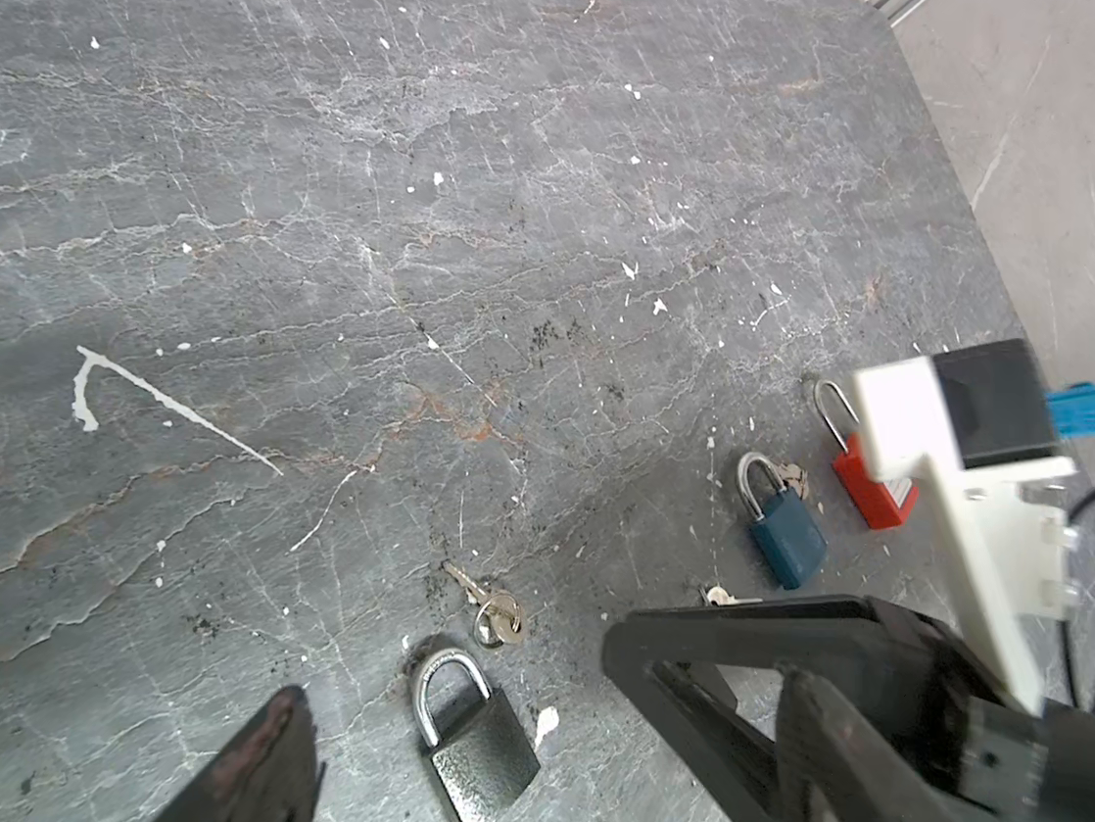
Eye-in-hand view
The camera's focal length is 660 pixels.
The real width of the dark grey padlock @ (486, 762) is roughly 3 cm.
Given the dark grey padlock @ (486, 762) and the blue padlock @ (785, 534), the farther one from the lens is the blue padlock.
